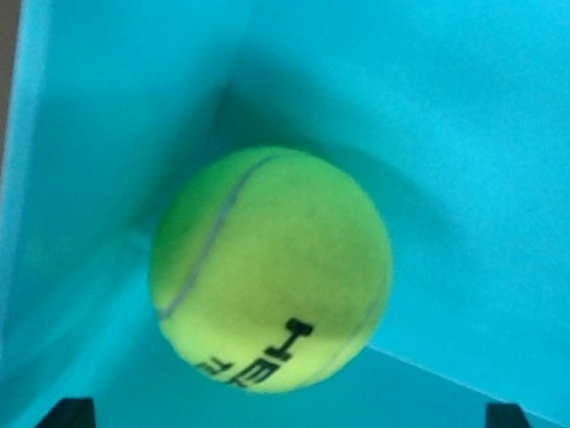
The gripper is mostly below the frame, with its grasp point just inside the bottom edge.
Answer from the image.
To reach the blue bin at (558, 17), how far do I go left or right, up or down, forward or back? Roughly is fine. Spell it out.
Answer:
Eight centimetres to the right / ten centimetres up / four centimetres forward.
